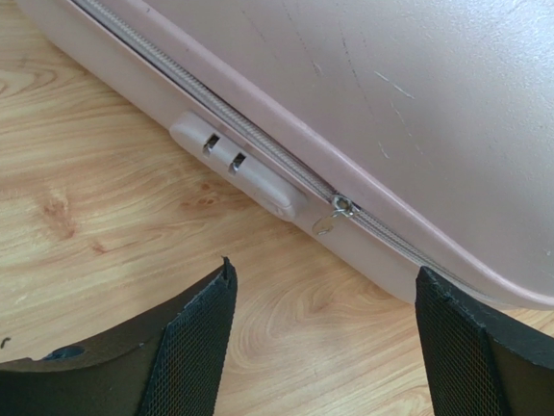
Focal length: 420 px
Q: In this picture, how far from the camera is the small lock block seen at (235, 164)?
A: roughly 22.3 cm
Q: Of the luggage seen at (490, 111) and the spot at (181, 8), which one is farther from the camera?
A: the spot at (181, 8)
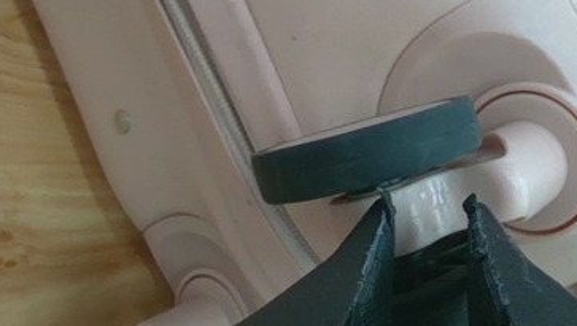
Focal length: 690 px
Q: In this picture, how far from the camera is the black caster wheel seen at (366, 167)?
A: roughly 15.6 cm
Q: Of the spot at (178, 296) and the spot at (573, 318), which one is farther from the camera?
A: the spot at (178, 296)
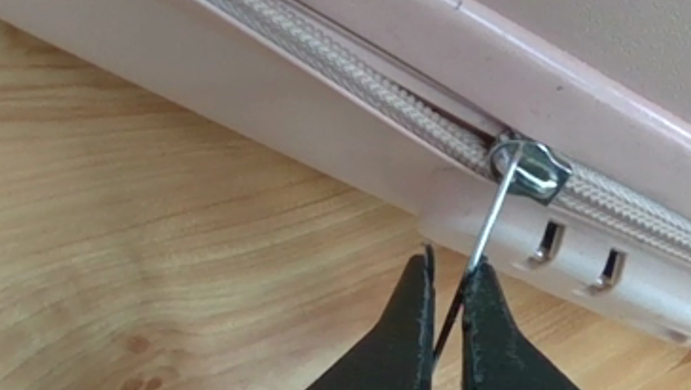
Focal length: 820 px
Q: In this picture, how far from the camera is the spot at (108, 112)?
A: roughly 24.0 cm
